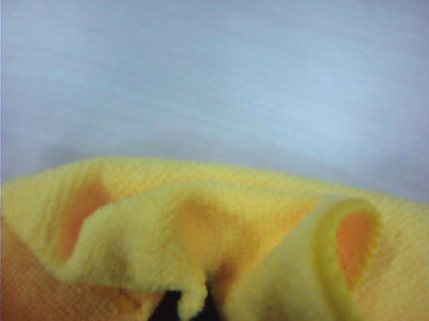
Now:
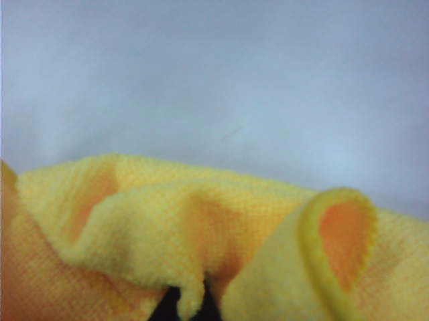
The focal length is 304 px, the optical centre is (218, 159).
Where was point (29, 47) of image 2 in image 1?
out of view
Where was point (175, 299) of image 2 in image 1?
on the gripper
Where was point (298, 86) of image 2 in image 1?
out of view
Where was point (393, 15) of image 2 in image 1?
out of view
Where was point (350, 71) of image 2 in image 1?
out of view
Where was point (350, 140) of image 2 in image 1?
out of view
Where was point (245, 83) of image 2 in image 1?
out of view
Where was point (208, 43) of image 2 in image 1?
out of view
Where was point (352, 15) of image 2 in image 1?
out of view
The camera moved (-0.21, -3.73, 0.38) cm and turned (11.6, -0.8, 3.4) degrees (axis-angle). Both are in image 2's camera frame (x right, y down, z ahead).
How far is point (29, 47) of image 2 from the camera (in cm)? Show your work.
In image 1: out of view, so can't triangulate
Depth ≈ 12.8 cm
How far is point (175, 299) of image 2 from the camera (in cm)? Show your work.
In image 1: it moves with the camera, so can't triangulate
Depth ≈ 8.2 cm
